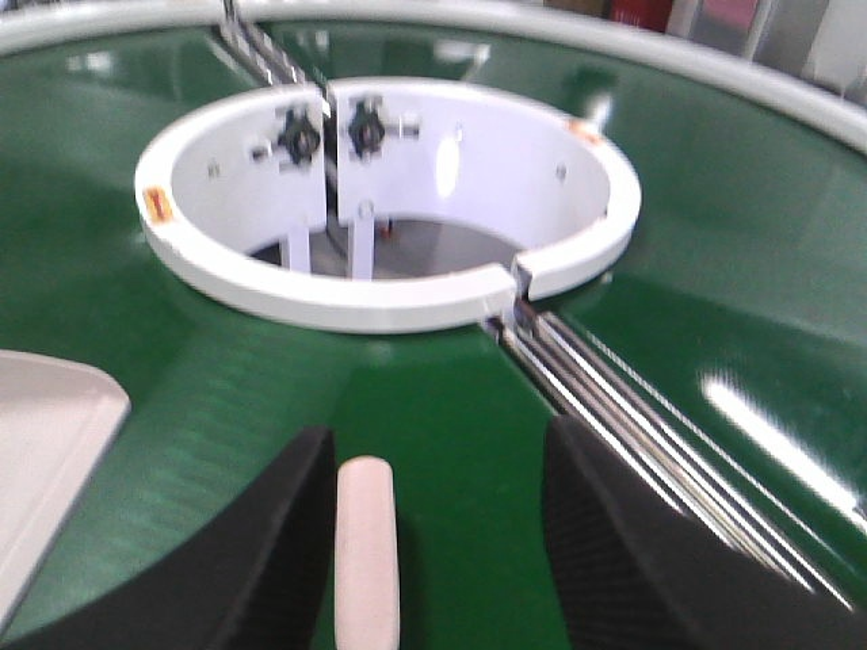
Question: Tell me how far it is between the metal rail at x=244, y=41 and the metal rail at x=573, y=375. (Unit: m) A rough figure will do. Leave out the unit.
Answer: 1.03

